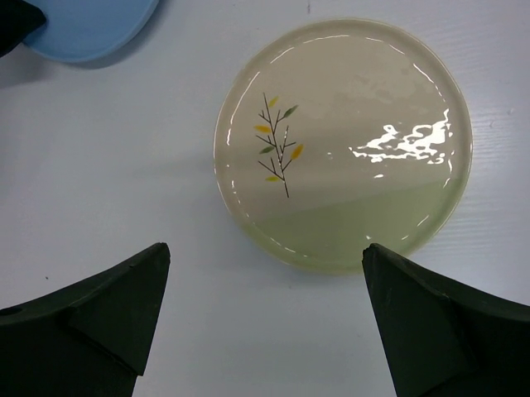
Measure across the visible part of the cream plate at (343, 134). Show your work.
Physical size ≈ 21.3 cm
Edges: (218, 184), (465, 105)
Apparent size = √((465 - 218)² + (184 - 105)²) = 259 px
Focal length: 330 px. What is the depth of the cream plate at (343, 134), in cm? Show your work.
Depth = focal length × physical size / apparent size = 330 × 21.3 / 259 = 27.1 cm
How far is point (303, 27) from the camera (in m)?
0.265
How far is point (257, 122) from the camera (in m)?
0.288
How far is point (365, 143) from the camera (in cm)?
26.9
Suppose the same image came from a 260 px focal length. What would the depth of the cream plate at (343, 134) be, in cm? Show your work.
Depth = focal length × physical size / apparent size = 260 × 21.3 / 259 = 21.4 cm
